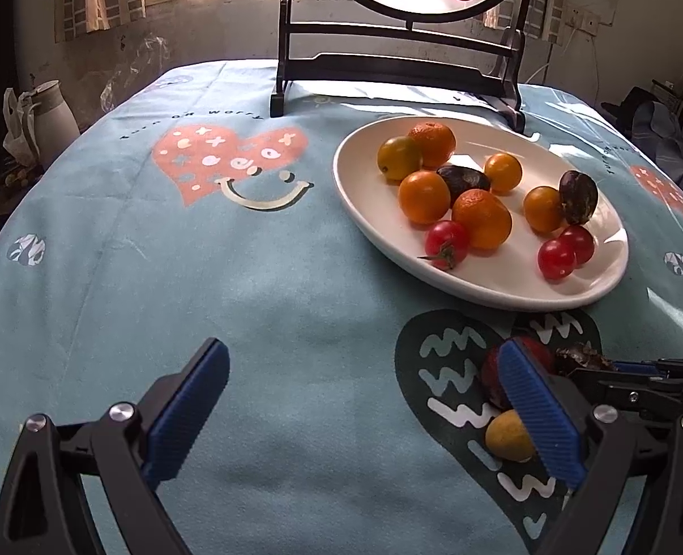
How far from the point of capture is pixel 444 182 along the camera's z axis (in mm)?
238

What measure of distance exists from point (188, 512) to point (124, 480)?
101 mm

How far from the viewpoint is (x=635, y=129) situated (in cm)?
77.3

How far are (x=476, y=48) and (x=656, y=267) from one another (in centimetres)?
38.3

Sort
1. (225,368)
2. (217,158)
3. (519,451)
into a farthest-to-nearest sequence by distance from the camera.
(217,158) > (519,451) > (225,368)

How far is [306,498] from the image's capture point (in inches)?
5.25

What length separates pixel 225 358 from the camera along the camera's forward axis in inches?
4.54

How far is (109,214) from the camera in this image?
232 mm

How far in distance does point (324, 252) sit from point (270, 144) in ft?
0.51

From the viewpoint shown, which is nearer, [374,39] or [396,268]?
[396,268]

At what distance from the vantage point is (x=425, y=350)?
18.9cm

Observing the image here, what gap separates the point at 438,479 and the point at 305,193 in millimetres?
227

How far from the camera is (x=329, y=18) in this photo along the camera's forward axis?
83.6cm

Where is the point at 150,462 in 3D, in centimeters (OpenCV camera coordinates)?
(-4.4, 4.4, 6.3)

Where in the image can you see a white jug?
[47,110]

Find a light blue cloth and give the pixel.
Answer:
(192, 280)

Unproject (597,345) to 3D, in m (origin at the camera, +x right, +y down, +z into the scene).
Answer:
(0.174, 0.052, 0.189)

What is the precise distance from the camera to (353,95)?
441 millimetres

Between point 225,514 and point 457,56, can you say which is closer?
point 225,514

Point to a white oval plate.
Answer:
(597, 283)
